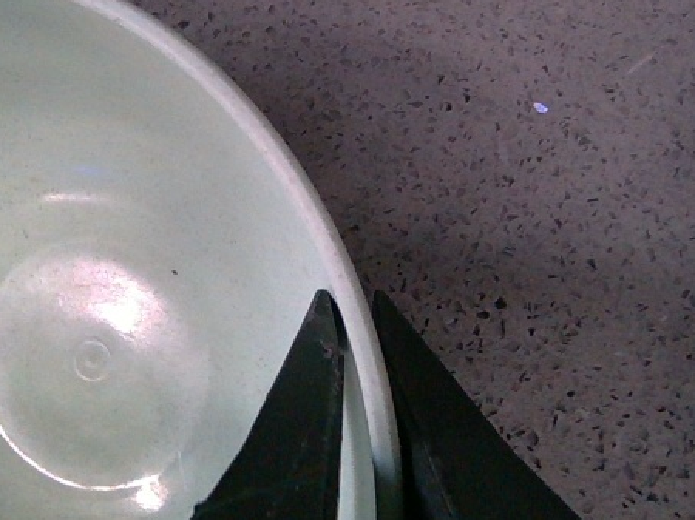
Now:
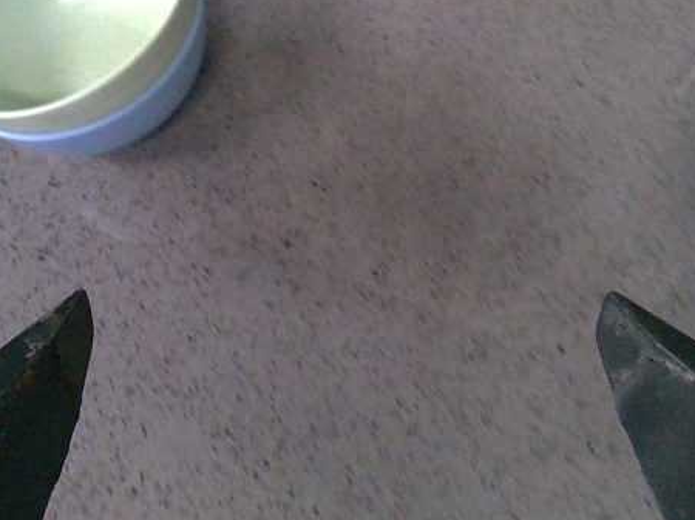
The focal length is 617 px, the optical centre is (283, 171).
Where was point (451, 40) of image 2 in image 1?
[314, 25]
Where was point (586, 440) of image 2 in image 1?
out of view
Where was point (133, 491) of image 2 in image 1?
out of view
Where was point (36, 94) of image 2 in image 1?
out of view
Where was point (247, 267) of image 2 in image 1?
out of view
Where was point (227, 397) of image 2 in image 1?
out of view
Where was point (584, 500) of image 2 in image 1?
out of view
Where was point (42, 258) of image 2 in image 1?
out of view
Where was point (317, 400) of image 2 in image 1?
out of view
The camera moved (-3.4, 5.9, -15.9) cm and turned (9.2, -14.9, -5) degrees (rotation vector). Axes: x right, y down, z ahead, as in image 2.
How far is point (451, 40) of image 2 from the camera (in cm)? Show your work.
In image 1: (314, 25)
Lens distortion: small
With the camera's turn undone = (314, 25) rotated by (-9.2, 14.9, 5) degrees = (487, 133)
Disparity in y = 133 − 40 = 93 px
Pixels from centre = 133 − 171 = -38 px
Depth = (focal length × move down − pixels from centre × move ahead) ÷ disparity = (617 × 5.9 − (-38) × (-15.9)) ÷ 93 = (3640.3 − 604.2) ÷ 93 = 3036.1 ÷ 93 = 32.6 cm
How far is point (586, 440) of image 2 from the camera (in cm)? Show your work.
In image 1: out of view, so can't triangulate
Estimated depth ≈ 23.4 cm
